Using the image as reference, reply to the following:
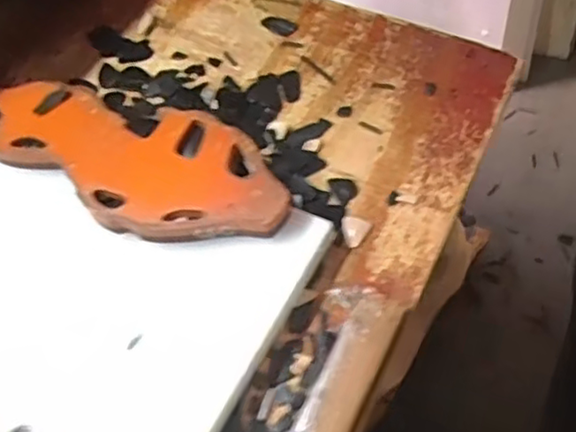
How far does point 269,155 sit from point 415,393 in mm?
880

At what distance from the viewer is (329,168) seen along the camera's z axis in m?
0.572

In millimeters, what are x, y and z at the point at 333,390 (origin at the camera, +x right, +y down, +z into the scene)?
(31, 118, 449)

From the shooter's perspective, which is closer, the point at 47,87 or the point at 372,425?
the point at 47,87

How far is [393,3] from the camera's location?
1750mm

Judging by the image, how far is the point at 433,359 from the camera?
1339 millimetres

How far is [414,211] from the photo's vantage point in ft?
1.762

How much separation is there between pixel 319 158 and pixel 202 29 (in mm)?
206

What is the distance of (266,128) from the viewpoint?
1.961 feet

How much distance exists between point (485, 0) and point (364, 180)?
1.279 m

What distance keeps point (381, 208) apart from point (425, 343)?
34.22 inches

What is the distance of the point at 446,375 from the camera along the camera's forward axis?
51.98 inches

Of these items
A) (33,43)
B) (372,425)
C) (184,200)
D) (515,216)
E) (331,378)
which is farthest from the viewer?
(515,216)

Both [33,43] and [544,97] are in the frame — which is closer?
[33,43]

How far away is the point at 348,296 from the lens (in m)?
0.501

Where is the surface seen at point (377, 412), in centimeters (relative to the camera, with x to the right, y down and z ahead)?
(17.8, 38.7, 129.9)

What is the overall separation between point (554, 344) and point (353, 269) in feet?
3.128

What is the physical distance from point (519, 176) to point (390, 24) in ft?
3.405

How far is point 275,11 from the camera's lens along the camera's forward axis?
2.213ft

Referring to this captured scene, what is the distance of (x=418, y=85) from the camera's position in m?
0.597

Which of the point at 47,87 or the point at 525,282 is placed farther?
the point at 525,282

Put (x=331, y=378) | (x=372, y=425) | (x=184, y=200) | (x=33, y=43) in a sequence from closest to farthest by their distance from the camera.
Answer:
(x=331, y=378) < (x=184, y=200) < (x=33, y=43) < (x=372, y=425)

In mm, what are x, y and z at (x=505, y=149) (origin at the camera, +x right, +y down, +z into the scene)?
(533, -162, 1567)
